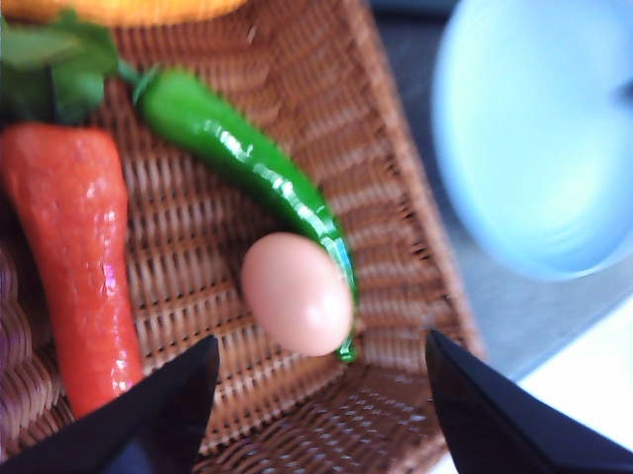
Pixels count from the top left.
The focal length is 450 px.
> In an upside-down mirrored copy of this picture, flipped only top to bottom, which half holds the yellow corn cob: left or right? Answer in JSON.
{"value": "left"}
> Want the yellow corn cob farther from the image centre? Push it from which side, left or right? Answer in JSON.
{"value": "right"}
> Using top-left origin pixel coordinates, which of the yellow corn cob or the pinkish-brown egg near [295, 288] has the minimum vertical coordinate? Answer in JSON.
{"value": "the yellow corn cob"}
